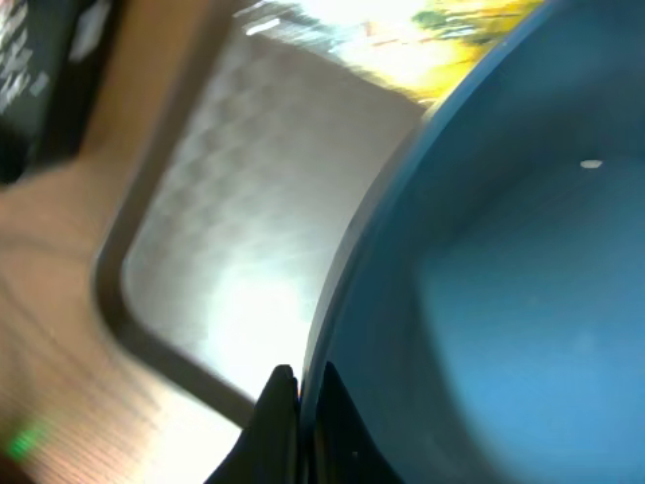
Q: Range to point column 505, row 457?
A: Around 12.8 centimeters.
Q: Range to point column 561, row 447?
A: Around 13.1 centimeters.
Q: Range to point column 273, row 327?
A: Around 24.2 centimeters.
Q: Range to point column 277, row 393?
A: Around 7.6 centimeters.
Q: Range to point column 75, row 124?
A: Around 22.2 centimeters.
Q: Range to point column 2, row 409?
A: Around 28.6 centimeters.
